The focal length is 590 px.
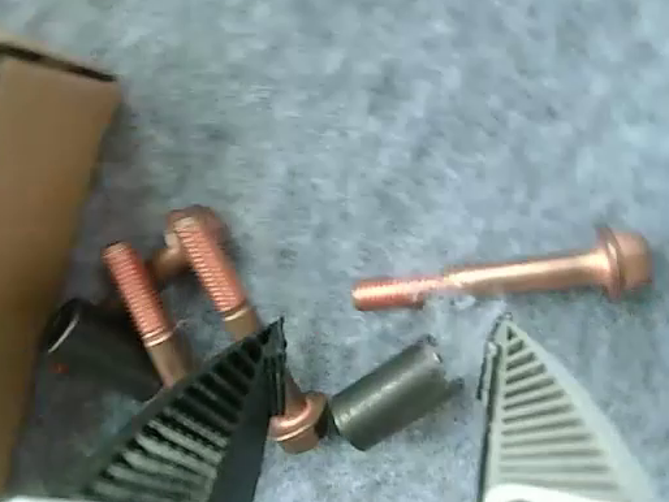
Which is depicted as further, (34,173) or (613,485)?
(34,173)

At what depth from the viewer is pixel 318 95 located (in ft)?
0.543

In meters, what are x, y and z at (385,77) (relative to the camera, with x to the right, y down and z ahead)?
(0.014, -0.048, 0.161)

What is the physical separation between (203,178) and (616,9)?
0.119 metres

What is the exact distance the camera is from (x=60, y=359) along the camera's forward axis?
0.160m

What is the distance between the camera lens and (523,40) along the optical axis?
0.505 feet

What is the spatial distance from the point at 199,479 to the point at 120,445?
0.55 inches

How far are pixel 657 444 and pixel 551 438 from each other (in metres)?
0.092

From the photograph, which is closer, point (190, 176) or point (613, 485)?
point (613, 485)

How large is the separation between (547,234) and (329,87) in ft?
0.236

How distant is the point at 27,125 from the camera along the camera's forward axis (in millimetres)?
141

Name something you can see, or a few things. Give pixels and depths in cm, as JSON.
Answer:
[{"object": "loose sleeve", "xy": [396, 394], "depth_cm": 15.9}, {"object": "long bolt", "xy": [501, 277], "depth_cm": 15.9}, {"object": "inner bolt", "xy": [221, 289], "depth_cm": 15.7}, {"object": "outer bolt", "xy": [139, 302], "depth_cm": 16.4}, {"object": "grey carpet", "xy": [423, 53], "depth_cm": 15.9}]

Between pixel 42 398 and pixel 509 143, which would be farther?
pixel 42 398

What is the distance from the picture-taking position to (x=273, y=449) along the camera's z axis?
0.184 meters

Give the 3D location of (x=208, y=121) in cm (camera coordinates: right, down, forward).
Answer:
(-3.7, -3.8, 17.2)

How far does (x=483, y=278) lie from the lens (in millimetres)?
161

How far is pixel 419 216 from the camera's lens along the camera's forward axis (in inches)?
6.51

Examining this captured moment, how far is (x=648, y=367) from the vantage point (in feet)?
0.525
